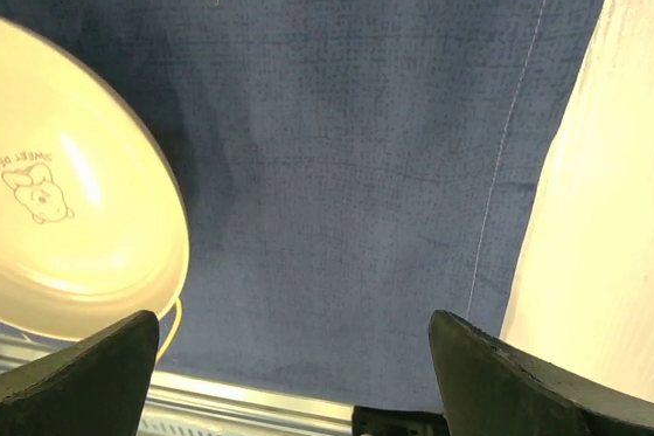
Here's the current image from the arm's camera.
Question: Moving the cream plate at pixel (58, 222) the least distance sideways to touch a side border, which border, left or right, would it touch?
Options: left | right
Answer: left

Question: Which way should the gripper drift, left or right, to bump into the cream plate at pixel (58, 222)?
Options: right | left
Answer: left

